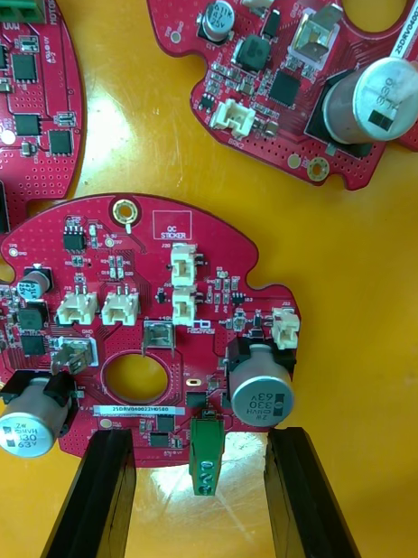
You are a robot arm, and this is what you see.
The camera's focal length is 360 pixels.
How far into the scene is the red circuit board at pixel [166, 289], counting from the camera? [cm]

about 9.3 centimetres

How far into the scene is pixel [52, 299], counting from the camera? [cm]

about 9.4 centimetres

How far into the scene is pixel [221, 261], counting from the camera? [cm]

about 9.0 centimetres

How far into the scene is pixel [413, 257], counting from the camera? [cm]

about 10.5 centimetres

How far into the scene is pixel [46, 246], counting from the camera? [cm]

about 8.8 centimetres

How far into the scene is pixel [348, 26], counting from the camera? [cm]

about 8.2 centimetres

